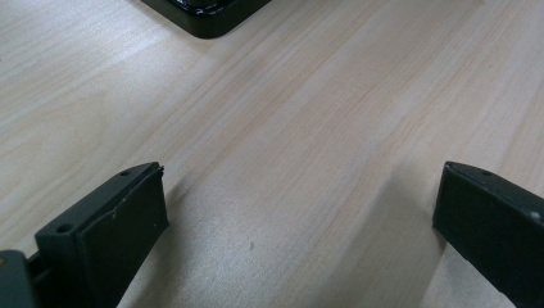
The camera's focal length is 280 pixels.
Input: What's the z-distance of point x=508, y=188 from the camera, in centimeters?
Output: 7 cm
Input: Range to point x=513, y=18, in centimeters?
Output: 15 cm
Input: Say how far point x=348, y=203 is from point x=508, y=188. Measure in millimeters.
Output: 46 mm
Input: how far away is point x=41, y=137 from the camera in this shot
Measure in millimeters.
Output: 111 mm
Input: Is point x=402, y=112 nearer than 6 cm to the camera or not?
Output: No
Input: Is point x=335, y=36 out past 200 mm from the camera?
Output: No
